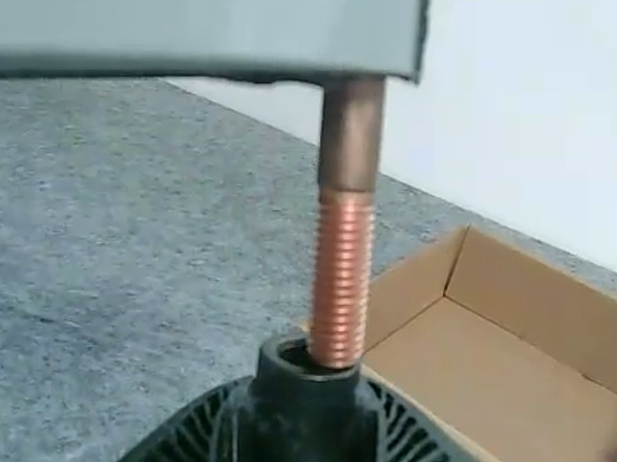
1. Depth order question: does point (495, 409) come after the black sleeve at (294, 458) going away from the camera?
yes
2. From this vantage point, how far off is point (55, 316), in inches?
12.7 inches
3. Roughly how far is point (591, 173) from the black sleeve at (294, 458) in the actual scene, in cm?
39.4 centimetres
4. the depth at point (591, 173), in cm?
43.4 centimetres
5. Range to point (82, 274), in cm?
35.4 centimetres
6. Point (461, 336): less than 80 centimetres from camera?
yes
